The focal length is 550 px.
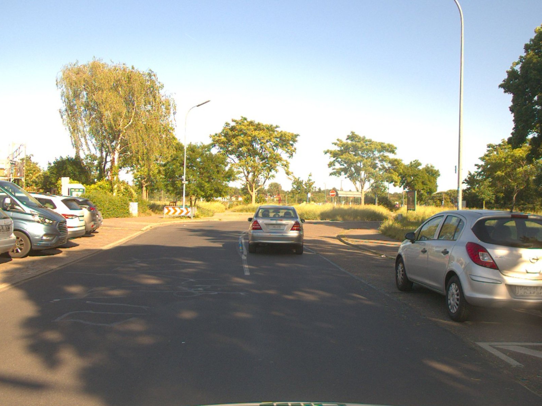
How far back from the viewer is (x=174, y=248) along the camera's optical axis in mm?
18175

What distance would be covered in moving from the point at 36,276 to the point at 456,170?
44.6 ft

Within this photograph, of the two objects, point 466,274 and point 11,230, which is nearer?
point 466,274

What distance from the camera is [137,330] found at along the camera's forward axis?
6597 mm

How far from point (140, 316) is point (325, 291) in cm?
354

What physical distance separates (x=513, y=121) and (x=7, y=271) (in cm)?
2859

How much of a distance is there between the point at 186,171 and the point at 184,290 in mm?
40006

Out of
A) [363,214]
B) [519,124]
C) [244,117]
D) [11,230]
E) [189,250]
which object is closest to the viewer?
[11,230]

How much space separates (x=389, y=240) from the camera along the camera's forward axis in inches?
907

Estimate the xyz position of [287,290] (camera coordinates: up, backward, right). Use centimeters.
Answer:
(-148, -967, 29)

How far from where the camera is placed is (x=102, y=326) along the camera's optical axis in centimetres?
669

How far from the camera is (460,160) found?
18.5 metres

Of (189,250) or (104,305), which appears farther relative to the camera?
(189,250)

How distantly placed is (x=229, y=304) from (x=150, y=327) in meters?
1.69

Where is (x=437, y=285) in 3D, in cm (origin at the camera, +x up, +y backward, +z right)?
(-123, -861, 262)

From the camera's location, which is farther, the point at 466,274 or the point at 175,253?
the point at 175,253

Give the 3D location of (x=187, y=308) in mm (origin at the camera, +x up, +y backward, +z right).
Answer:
(-1449, -7868, -1202)

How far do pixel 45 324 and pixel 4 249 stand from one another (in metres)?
6.40

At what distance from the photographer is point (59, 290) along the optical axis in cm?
946

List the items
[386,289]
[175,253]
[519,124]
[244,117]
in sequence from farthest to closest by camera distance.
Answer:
[244,117] → [519,124] → [175,253] → [386,289]

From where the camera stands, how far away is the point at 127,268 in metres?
12.5

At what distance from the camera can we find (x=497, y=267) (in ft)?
23.2

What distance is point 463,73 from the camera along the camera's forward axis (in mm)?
18696
